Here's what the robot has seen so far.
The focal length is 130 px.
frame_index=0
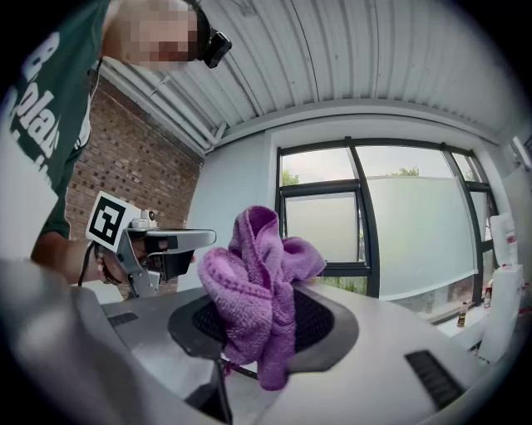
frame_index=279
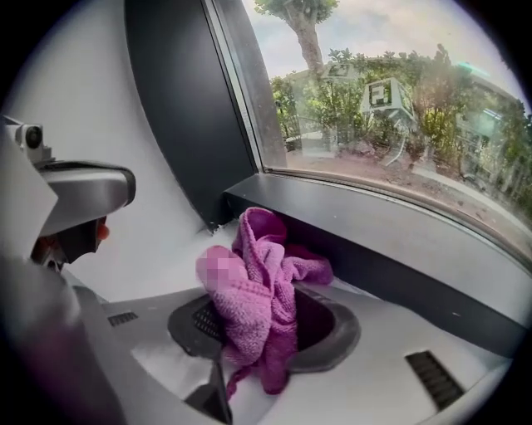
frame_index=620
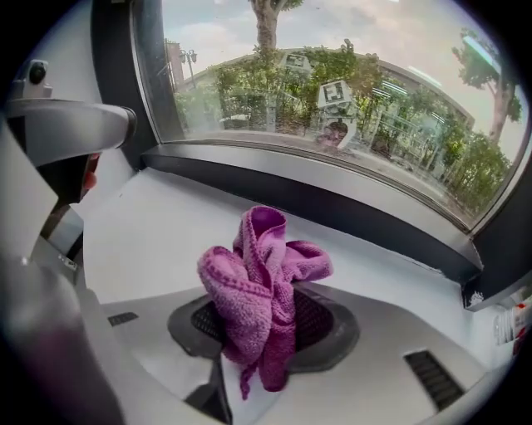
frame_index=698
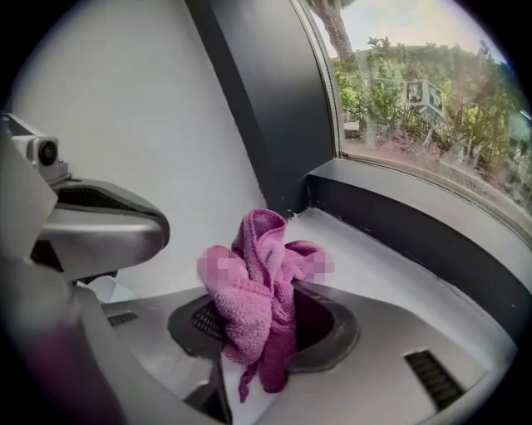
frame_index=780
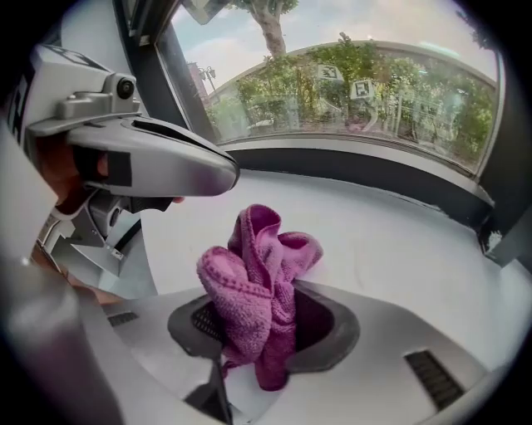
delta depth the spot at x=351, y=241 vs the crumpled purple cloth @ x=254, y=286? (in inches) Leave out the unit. 2.4
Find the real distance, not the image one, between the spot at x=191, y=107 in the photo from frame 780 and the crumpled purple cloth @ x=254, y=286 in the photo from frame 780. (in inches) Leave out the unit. 26.7
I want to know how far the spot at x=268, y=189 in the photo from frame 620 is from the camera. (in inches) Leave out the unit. 6.1
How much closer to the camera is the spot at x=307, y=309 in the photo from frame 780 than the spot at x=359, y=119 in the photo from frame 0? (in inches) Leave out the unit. 37.7
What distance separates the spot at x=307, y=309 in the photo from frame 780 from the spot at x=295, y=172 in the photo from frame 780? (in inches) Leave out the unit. 8.6
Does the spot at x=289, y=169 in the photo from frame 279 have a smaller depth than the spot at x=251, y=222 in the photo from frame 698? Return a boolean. False
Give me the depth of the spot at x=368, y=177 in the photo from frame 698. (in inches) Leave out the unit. 4.2
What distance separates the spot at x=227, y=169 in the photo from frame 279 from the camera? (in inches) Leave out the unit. 6.8
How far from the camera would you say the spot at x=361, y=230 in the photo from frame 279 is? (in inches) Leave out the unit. 2.9
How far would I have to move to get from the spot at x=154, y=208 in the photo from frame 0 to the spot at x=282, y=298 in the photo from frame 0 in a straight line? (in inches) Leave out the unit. 63.5
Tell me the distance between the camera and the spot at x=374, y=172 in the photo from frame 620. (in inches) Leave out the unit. 5.6
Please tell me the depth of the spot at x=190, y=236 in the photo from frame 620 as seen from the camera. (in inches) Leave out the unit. 6.0
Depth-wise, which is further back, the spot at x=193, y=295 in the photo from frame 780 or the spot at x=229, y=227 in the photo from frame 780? spot at x=229, y=227 in the photo from frame 780
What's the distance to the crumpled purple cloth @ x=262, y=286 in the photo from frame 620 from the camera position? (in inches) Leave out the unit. 2.5
